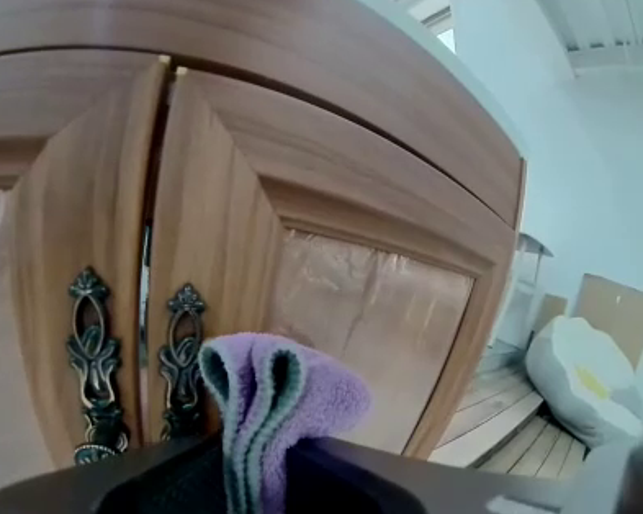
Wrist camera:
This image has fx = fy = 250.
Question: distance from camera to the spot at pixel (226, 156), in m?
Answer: 0.08 m

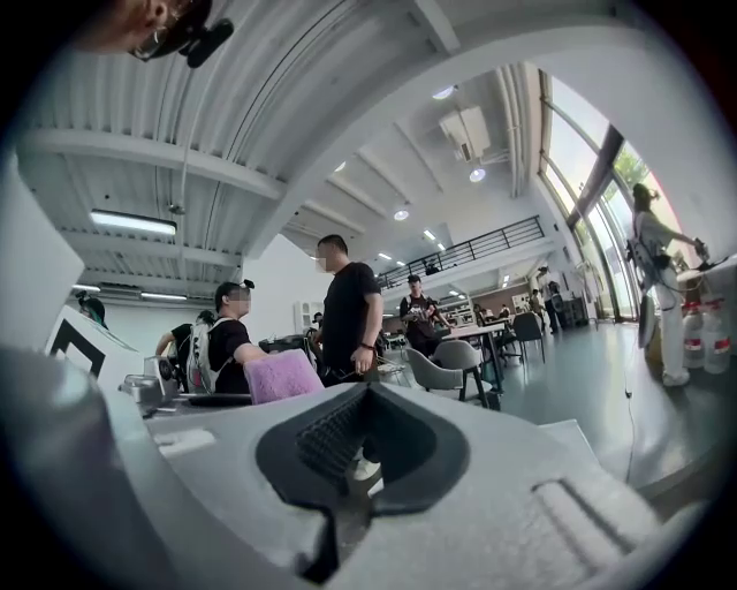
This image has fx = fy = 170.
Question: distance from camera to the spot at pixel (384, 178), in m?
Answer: 4.87 m

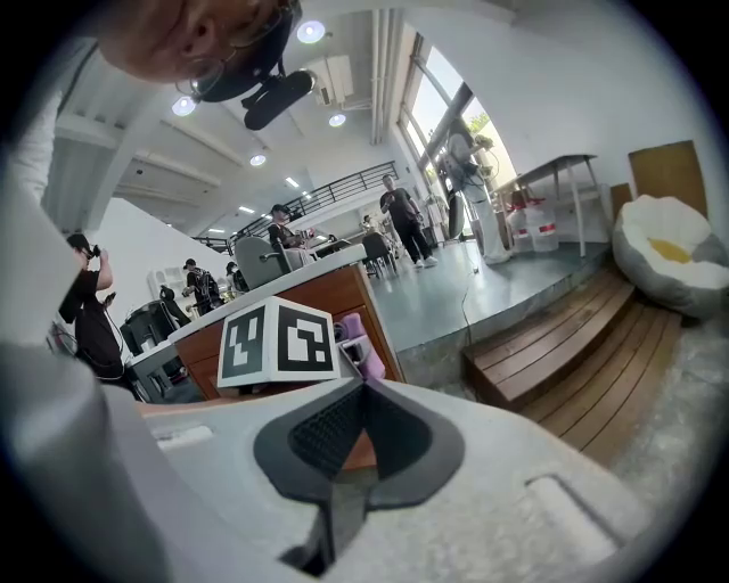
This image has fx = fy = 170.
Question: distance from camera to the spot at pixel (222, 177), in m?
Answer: 4.09 m

